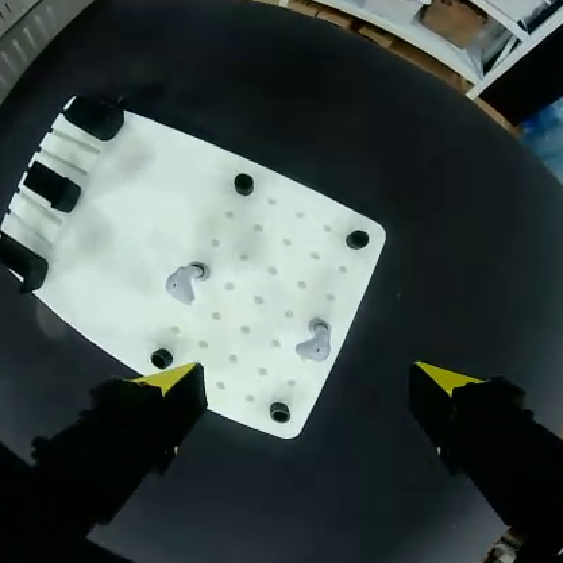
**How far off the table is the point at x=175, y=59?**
0.0 centimetres

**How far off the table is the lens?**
18.1 centimetres

